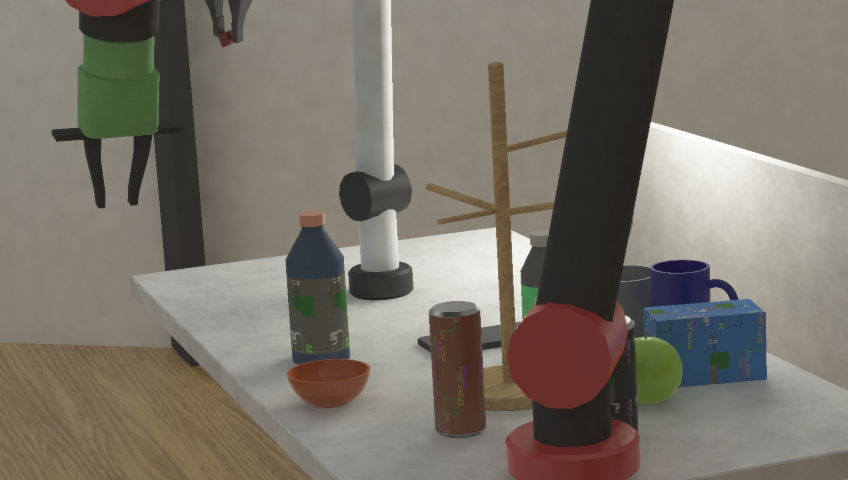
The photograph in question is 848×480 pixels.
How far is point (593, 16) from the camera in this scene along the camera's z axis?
1.818m

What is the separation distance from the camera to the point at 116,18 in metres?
1.883

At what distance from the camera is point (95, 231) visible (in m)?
5.507

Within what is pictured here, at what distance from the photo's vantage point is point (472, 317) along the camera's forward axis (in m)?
2.032

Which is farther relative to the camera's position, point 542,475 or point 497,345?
point 497,345

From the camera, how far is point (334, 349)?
7.694 ft

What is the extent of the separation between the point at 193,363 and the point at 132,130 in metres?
3.418

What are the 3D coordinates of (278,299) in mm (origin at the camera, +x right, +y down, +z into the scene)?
(-194, 79, 2669)

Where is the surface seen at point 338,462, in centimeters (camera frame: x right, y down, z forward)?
(-8.5, 22.2, 200.3)

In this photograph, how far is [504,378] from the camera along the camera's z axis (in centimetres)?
219.1

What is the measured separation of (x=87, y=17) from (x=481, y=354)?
524 mm

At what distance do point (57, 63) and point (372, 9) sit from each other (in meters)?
3.021

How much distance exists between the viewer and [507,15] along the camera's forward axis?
5033 millimetres

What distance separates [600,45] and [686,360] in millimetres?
496

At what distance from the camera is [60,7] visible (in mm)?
5385

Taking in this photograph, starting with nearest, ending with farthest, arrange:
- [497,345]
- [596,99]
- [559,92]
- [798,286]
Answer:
[596,99], [497,345], [798,286], [559,92]

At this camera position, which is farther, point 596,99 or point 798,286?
point 798,286
